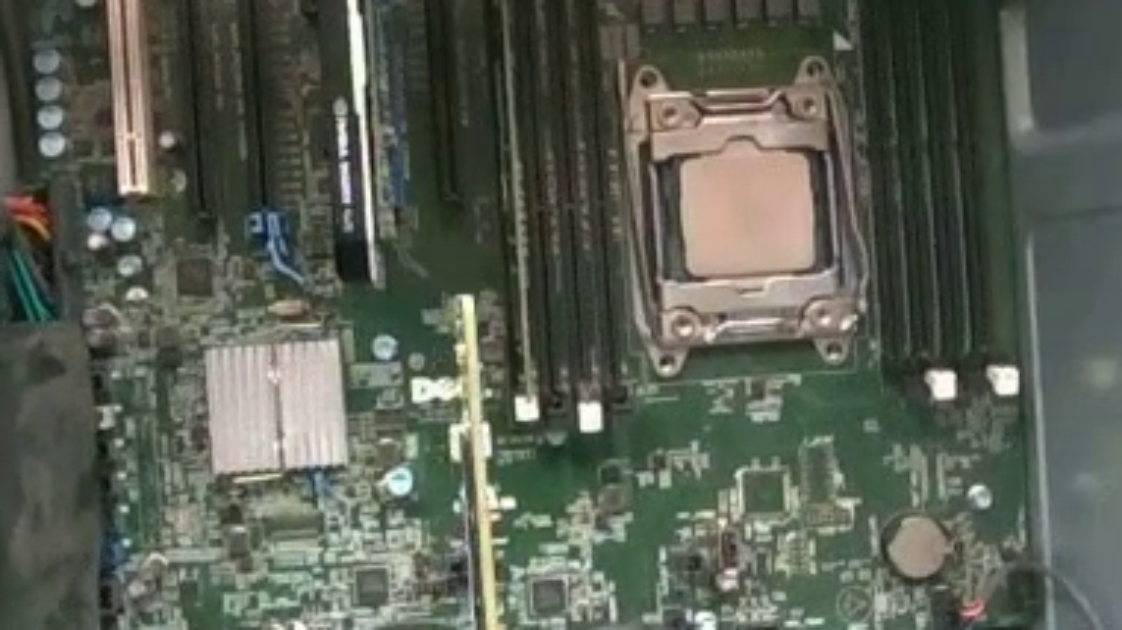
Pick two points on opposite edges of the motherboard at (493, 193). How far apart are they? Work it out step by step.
Physical size: about 30.3 cm
Edge pixels: (86, 221), (1000, 160)
Size in the image = sqrt((1000 - 86)^2 + (221 - 160)^2) = 916 px
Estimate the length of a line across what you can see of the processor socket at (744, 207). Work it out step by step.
Physical size: about 8.3 cm
Edge pixels: (738, 90), (752, 343)
Size in the image = sqrt((752 - 738)^2 + (343 - 90)^2) = 253 px
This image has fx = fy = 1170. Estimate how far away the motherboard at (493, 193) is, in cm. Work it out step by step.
Depth = focal length * physical size / size in the image = 1170 * 30.3 / 916 = 38.7 cm
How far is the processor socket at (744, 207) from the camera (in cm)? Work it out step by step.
Depth = focal length * physical size / size in the image = 1170 * 8.3 / 253 = 38.4 cm
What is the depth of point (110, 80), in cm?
38.4
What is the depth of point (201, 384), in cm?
38.7
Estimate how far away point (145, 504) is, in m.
0.387
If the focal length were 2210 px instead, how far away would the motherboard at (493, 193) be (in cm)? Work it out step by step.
Depth = focal length * physical size / size in the image = 2210 * 30.3 / 916 = 73.1 cm
